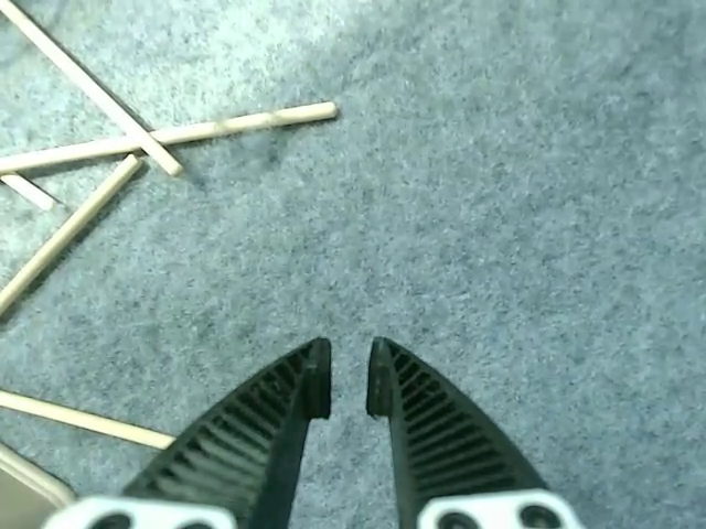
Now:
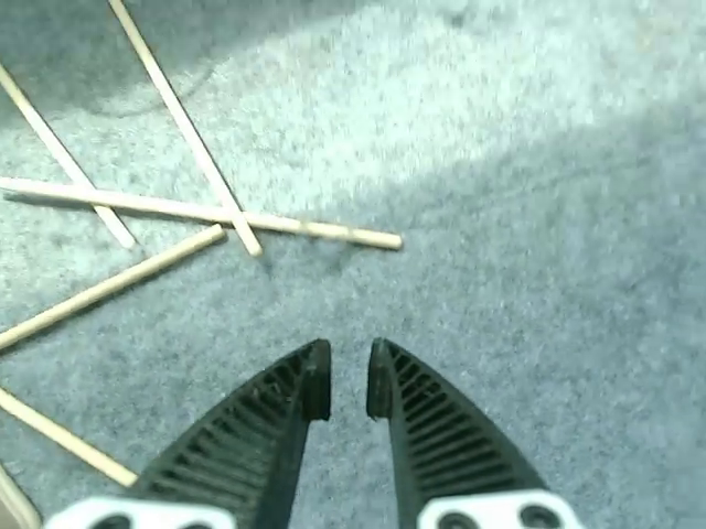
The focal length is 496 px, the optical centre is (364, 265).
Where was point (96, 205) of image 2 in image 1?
[2, 175]
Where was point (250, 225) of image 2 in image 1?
[164, 144]
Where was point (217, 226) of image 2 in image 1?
[131, 157]
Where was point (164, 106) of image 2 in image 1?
[33, 45]
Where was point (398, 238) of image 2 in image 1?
[332, 105]
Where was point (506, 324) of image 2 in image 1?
[478, 164]
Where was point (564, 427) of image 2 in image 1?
[570, 257]
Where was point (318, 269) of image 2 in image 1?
[254, 168]
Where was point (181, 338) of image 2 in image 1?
[135, 285]
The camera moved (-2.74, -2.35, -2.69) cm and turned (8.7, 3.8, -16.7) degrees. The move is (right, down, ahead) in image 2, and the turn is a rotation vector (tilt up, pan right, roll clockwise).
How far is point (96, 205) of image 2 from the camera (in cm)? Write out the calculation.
Match in image 1: (2, 175)
Lens distortion: small
With the camera's turn undone = (2, 175) rotated by (-8.7, -3.8, 16.7) degrees = (-6, 142)
Shift in x = -6 - 96 = -102 px
Pixels from centre = -6 - 364 = -370 px
Depth = (focal length * move right - pixels from centre * move ahead) / shift = (496 * (-2.74) - (-370) * (-2.69)) / (-102) = (-1359.04 - 995.3) / (-102) = -2354.34 / (-102) = 23.1 cm
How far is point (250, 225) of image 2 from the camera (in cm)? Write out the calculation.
Match in image 1: (164, 144)
Lens distortion: small
With the camera's turn undone = (164, 144) rotated by (-8.7, -3.8, 16.7) degrees = (165, 162)
Shift in x = 165 - 250 = -85 px
Pixels from centre = 165 - 364 = -199 px
Depth = (focal length * move right - pixels from centre * move ahead) / shift = (496 * (-2.74) - (-199) * (-2.69)) / (-85) = (-1359.04 - 535.31) / (-85) = -1894.35 / (-85) = 22.3 cm
